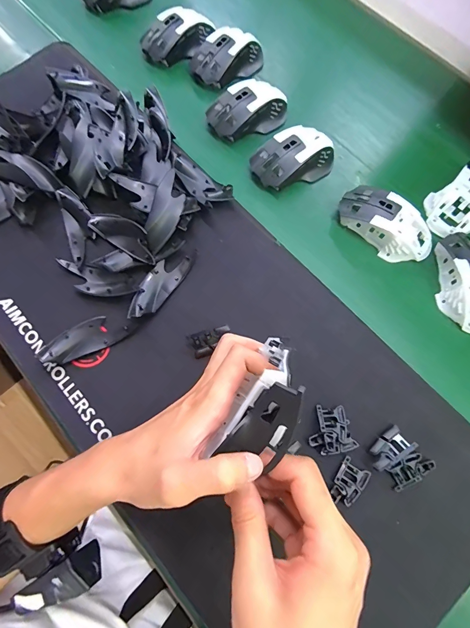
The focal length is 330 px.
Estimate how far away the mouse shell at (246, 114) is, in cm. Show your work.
Opposite edges: (206, 111), (287, 111)
True size ≈ 10.9 cm
Size in pixels = 287 − 206 = 81 px
Distance from the camera = focal length × true size ÷ size in pixels = 330 × 10.9 ÷ 81 = 44.4 cm
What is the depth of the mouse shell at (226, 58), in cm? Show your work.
Opposite edges: (189, 63), (263, 62)
True size ≈ 10.5 cm
Size in pixels = √((263 − 189)² + (63 − 62)²) = 74 px
Distance from the camera = focal length × true size ÷ size in pixels = 330 × 10.5 ÷ 74 = 46.8 cm
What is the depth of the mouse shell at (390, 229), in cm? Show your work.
Opposite edges: (348, 191), (426, 258)
True size ≈ 12.0 cm
Size in pixels = √((426 − 348)² + (258 − 191)²) = 103 px
Distance from the camera = focal length × true size ÷ size in pixels = 330 × 12.0 ÷ 103 = 38.4 cm
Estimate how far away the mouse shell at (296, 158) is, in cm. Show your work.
Opposite edges: (249, 160), (333, 160)
True size ≈ 10.5 cm
Size in pixels = 333 − 249 = 84 px
Distance from the camera = focal length × true size ÷ size in pixels = 330 × 10.5 ÷ 84 = 41.2 cm
